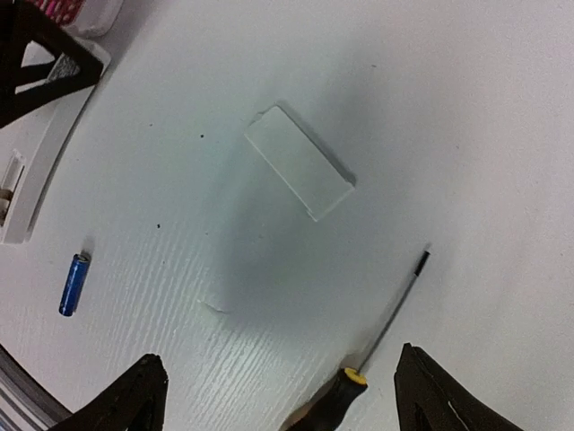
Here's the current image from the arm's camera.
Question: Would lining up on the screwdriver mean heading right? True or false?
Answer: true

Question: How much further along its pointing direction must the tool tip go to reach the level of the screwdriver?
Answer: Approximately 1.8 cm.

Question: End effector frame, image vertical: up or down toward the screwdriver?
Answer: Down, in the camera frame.

